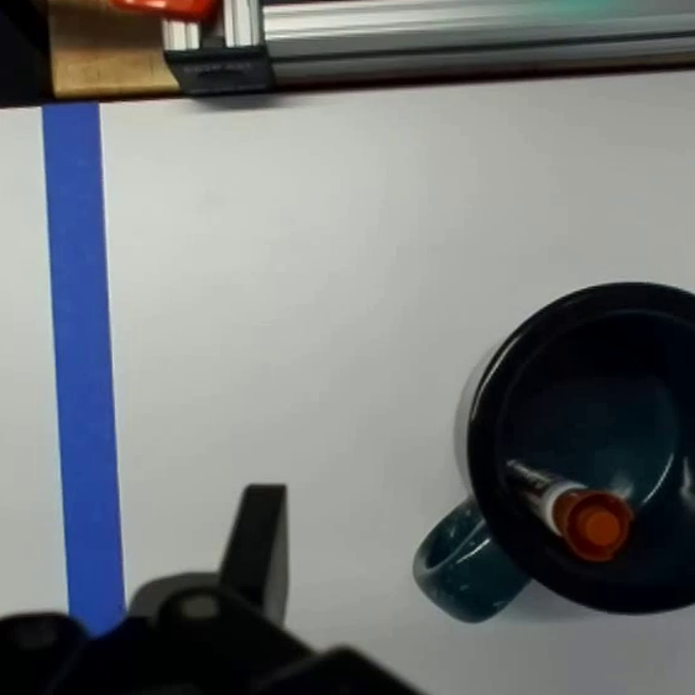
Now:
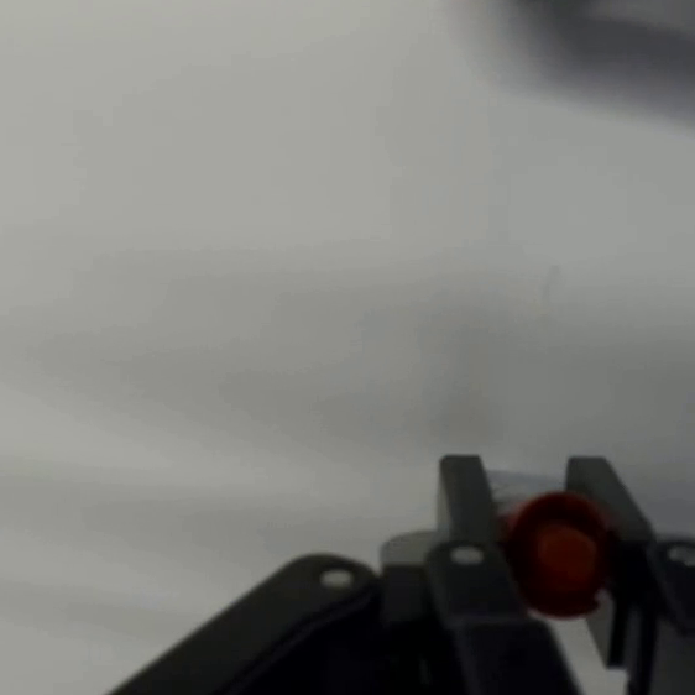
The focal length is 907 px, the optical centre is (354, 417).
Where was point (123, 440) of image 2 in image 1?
out of view
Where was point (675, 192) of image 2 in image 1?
[580, 650]
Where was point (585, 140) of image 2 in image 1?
[518, 636]
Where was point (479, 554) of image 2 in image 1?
on the gripper
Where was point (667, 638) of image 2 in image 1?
on the gripper
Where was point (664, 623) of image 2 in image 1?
on the gripper
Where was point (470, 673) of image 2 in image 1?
on the gripper
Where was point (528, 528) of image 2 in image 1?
on the gripper
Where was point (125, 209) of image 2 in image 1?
out of view
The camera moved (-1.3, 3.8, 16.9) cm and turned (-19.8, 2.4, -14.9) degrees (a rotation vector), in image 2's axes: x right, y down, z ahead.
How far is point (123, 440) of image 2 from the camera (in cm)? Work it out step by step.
In image 1: out of view, so can't triangulate
Depth: about 25.2 cm
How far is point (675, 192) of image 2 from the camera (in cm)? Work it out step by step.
In image 1: (580, 650)
Lens distortion: small
Without the rotation = (580, 650) rotated by (19.8, -2.4, 14.9) degrees = (508, 377)
Parallax in y = 377 - 192 = 185 px
Pixels from centre = 377 - 417 = -40 px
Depth = (focal length * move down - pixels from centre * move ahead) / parallax = (907 * 3.8 - (-40) * 16.9) / 185 = (3446.6 - (-676)) / 185 = 4122.6 / 185 = 22.3 cm
